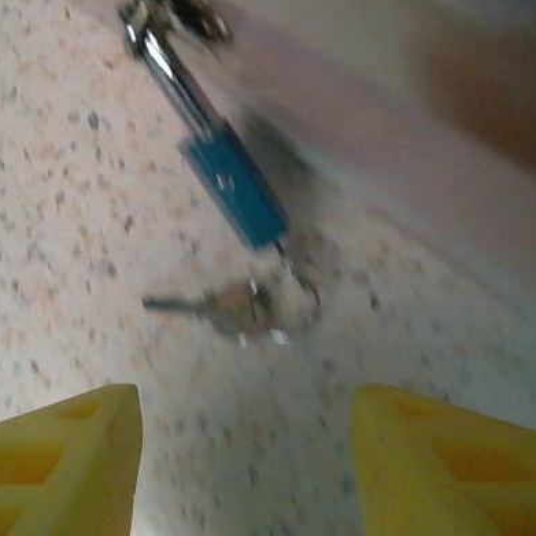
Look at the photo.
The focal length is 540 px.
[request] remaining end effector advance to the silvery shackle near (163, 59)?
[reply] 1.4 cm
[request] What lateral offset separates the silvery shackle near (163, 59) from the gripper's fingertips?
[reply] Left by 1.2 cm
[request] Looking at the wrist camera feed, what's the up/down separation between the silvery shackle near (163, 59) and the gripper's pointing line?
[reply] Up by 5.7 cm
[request] tcp to the padlock near (235, 191) along the approach axis, how far
[reply] 2.1 cm
[request] Sideways distance, fingertips to the small dark key near (209, 306)?
[reply] Left by 0.8 cm
